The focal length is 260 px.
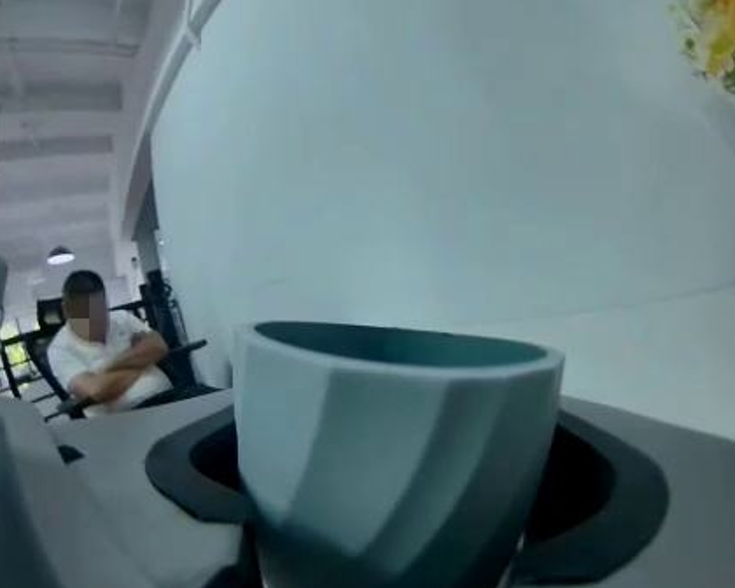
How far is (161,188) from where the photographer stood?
4.344 ft

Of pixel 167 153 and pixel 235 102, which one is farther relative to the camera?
pixel 167 153

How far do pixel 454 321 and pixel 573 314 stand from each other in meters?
0.20

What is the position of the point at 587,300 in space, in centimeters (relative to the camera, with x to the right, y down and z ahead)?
(31.4, 1.9, 30.8)

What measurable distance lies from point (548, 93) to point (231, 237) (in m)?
0.94

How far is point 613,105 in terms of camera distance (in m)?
0.20

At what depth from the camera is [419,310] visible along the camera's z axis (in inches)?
19.29

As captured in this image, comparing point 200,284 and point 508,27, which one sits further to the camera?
point 200,284

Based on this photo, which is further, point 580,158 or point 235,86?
point 235,86

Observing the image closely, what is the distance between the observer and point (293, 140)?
1.830 ft

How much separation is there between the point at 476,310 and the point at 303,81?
2.035ft

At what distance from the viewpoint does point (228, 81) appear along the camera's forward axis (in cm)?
67.1

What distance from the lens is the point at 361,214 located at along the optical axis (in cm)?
50.2

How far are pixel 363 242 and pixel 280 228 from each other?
0.28 meters

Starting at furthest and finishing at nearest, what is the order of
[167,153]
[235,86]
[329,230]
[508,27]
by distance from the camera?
[167,153] → [235,86] → [329,230] → [508,27]

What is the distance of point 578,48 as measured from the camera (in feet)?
0.63

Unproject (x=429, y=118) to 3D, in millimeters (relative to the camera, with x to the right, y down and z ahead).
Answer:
(97, -284, 361)

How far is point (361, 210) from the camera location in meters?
0.50

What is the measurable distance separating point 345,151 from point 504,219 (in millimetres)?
334

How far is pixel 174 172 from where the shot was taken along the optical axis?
1.13 m

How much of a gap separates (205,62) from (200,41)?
18.4 centimetres

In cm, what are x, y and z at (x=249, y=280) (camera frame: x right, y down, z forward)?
(-39.1, -3.6, 85.1)

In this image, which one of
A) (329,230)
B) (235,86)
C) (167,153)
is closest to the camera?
(329,230)
